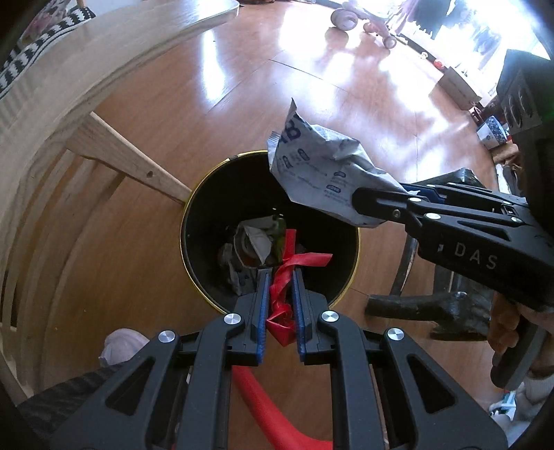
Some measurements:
[request] At what distance from the camera does the red plastic scrap at (282,294) appear? Reply in plain English.
[reply] The picture puts the red plastic scrap at (282,294) at a depth of 0.112m.
[request] What's the z-distance of the black bin at (207,222) from the camera? Reply in plain English.
[reply] The camera's distance to the black bin at (207,222) comes out to 0.327m.
[request] For this image, is the camera closer to the spot at (252,384) or not, when compared with the spot at (416,92)? Write 1 for yes and 0 for no.
[reply] 1
[request] From the black bin at (207,222), how far is the red plastic scrap at (282,294)? Reply in plain English.
[reply] The distance of the black bin at (207,222) from the red plastic scrap at (282,294) is about 0.247m.
[request] Tell me whether the spot at (355,252) is closer to the camera than the spot at (357,135). Write 1 for yes and 0 for no.
[reply] 1
[request] Camera-to-spot at (156,305) range? Reply in plain English.
[reply] The picture puts the spot at (156,305) at a depth of 0.441m.
